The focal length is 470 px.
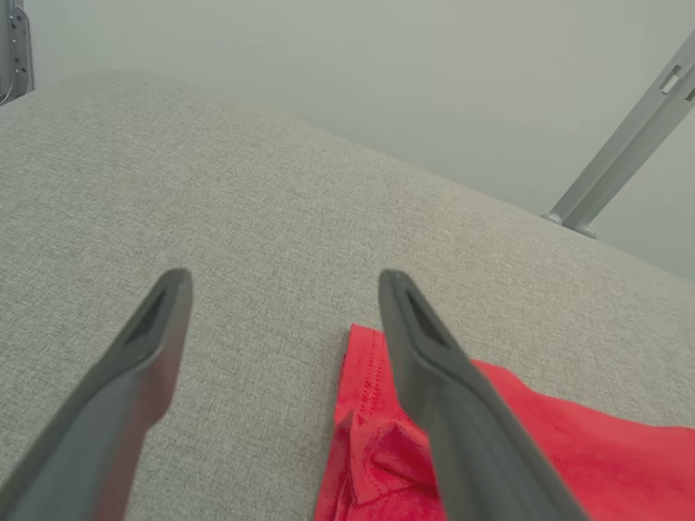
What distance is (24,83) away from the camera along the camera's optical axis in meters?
0.72

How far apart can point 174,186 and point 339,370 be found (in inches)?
6.53

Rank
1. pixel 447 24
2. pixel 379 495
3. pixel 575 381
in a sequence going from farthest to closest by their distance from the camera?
pixel 447 24, pixel 575 381, pixel 379 495

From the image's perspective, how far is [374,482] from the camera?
0.657ft

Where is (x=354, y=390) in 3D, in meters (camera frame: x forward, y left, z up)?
(0.229, -0.003, -0.063)

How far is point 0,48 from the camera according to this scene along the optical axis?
0.67 metres

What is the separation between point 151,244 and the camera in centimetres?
25.8

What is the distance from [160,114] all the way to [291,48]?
0.36 meters

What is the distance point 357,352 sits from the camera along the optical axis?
24.2cm

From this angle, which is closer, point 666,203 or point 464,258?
point 464,258

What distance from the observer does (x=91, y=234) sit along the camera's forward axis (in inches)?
9.77

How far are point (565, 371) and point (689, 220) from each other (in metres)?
0.64

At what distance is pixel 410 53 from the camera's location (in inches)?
26.29

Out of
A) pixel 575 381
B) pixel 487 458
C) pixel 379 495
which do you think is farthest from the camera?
pixel 575 381

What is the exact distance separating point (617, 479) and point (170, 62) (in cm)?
73.2

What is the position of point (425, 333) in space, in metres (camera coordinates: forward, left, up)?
(0.096, -0.015, -0.014)

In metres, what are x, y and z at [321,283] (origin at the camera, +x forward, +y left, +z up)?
(0.285, 0.016, -0.015)

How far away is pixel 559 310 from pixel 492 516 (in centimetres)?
31.7

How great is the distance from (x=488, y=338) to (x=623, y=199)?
23.71 inches

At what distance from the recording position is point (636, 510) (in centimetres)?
23.9

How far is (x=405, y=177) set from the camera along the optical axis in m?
0.44

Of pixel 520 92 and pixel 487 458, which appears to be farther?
pixel 520 92
